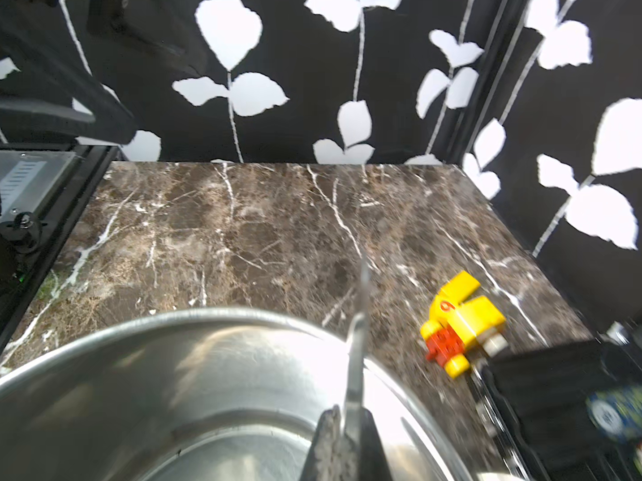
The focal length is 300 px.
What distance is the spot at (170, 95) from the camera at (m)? 0.571 m
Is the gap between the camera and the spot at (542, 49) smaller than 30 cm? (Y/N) N
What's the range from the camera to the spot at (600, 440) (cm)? 28.1 cm
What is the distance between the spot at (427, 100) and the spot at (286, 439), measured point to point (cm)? 63.4 cm
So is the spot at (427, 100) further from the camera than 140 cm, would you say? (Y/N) N
